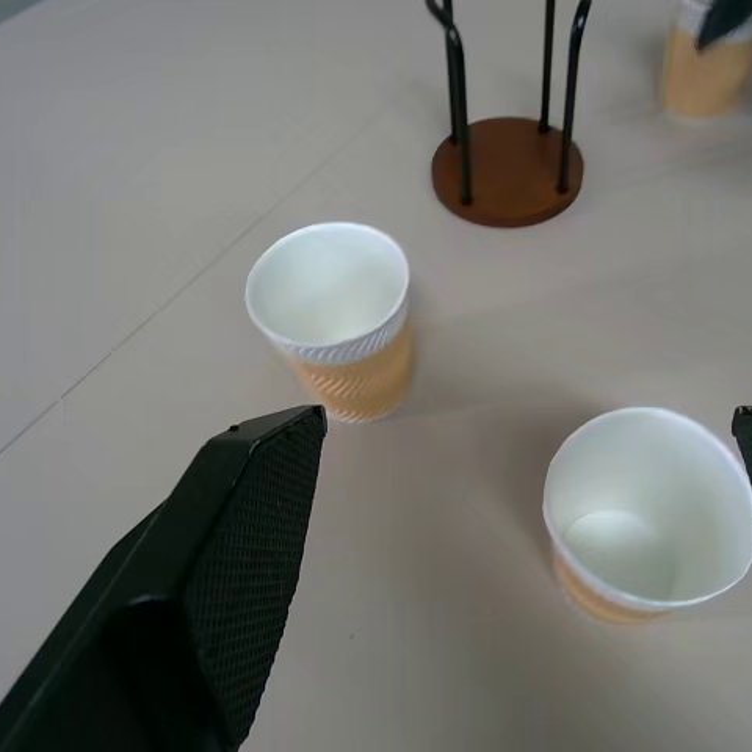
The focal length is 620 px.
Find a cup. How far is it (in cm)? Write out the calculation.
Position in the image: (328, 289)
Edges: (323, 225), (336, 417)
Apparent size = √((336 − 323)² + (417 − 225)²) = 192 px
Actual size ≈ 9.6 cm
Distance = focal length × actual size / apparent size = 620 × 9.6 / 192 = 31.0 cm
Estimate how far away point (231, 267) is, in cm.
41.0
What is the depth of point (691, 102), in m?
0.45
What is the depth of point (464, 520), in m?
0.31
